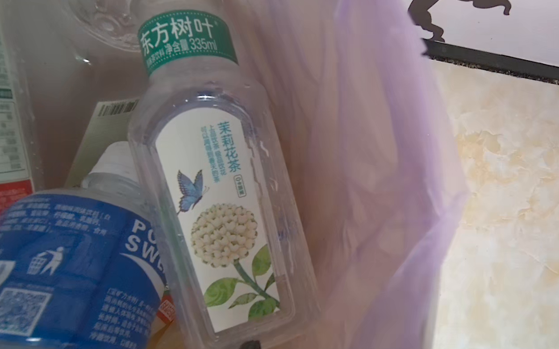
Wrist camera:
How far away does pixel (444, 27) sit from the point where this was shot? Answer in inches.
16.1 in

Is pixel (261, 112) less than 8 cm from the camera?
no

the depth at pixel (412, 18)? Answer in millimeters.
401 mm

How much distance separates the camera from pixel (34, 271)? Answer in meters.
0.101 m

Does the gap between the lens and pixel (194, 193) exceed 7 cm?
yes

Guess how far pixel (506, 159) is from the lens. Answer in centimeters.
39.1 cm

